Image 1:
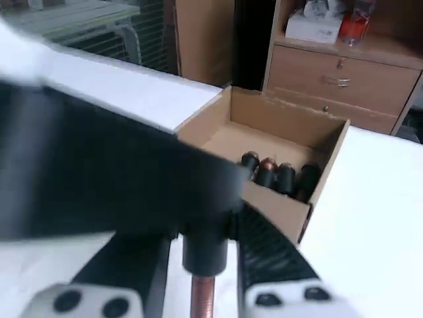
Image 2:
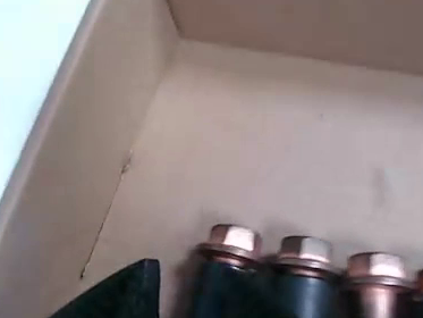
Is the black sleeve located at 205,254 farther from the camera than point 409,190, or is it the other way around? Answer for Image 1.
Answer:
Point 409,190
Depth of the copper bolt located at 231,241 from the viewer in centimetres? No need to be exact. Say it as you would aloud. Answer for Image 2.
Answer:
Fourteen centimetres
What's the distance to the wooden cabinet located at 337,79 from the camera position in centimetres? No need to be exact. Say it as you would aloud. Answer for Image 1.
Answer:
One hundred nine centimetres
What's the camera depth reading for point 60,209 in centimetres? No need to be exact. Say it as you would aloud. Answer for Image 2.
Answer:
Fifteen centimetres
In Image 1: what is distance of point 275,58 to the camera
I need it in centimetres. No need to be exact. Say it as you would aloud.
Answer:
One hundred fourteen centimetres
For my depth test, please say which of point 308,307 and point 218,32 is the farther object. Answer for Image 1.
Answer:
Point 218,32
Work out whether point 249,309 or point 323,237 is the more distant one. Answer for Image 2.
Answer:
Point 323,237
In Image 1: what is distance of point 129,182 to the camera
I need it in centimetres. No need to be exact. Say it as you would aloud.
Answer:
Seven centimetres
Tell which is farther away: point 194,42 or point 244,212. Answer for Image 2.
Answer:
Point 194,42
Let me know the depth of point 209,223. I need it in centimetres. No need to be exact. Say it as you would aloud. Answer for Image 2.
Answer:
Seventeen centimetres
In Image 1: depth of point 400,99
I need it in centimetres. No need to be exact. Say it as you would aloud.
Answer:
One hundred four centimetres
